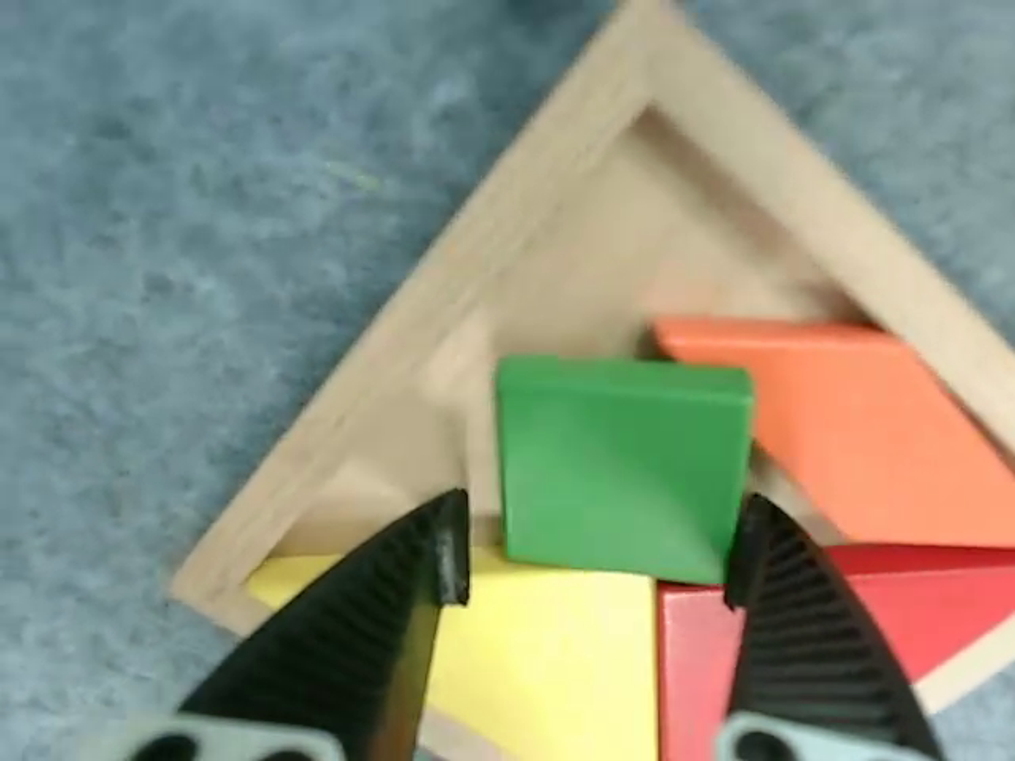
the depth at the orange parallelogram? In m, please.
Roughly 0.108 m
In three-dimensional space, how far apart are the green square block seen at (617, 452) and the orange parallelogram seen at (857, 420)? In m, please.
Roughly 0.036 m
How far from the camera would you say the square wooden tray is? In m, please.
Roughly 0.104 m
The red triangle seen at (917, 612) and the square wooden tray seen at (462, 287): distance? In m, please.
Roughly 0.094 m
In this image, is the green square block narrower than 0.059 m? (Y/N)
Y
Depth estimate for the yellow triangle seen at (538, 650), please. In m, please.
Roughly 0.128 m
